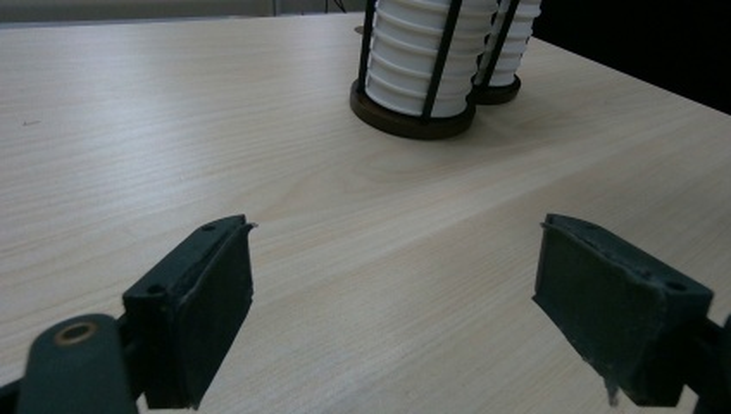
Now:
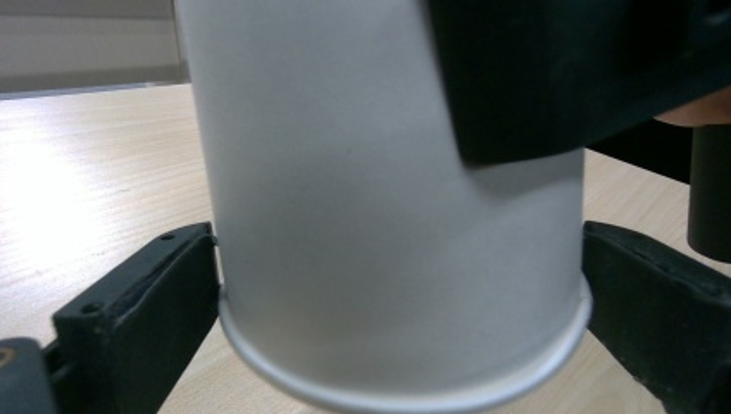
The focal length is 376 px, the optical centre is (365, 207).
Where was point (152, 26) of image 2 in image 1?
out of view
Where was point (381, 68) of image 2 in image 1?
out of view
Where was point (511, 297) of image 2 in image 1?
out of view
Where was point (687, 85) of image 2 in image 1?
moved
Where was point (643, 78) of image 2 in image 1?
out of view
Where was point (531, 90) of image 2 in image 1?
out of view
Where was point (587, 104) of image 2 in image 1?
out of view
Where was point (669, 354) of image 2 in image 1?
on the gripper
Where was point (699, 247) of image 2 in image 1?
out of view
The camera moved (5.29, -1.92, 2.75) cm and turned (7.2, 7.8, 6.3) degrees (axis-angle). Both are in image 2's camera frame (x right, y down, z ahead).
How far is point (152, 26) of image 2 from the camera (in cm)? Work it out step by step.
Same point in image 1: out of view, so can't triangulate
Estimated depth: about 141.4 cm
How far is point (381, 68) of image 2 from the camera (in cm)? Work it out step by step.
Same point in image 1: out of view, so can't triangulate
Estimated depth: about 3.9 cm
